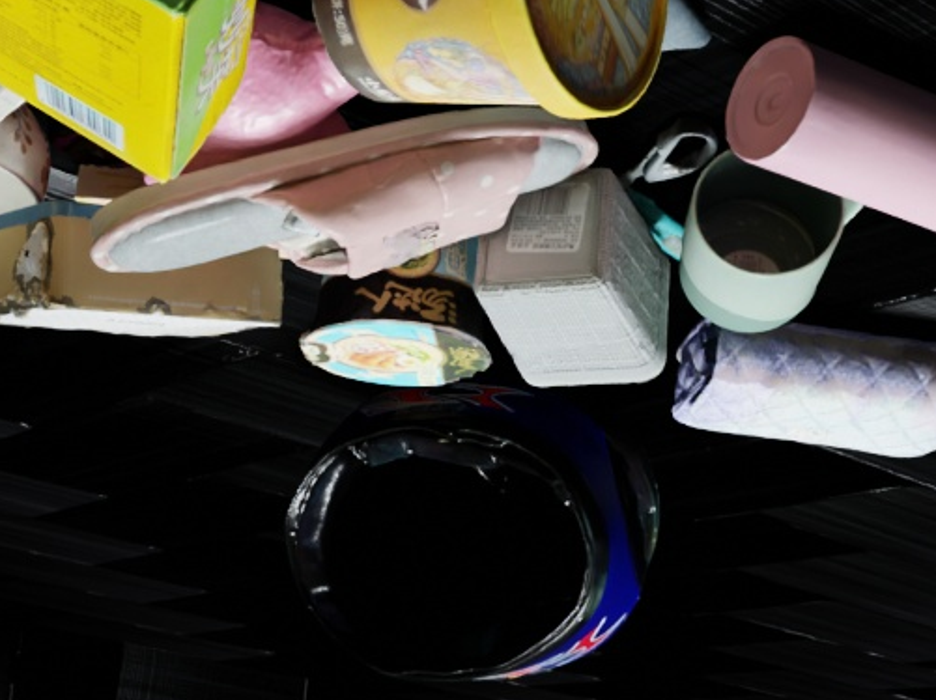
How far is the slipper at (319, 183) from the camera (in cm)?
89.3
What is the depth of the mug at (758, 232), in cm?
98.2
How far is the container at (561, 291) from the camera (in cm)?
99.3
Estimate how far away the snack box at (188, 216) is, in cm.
109.0
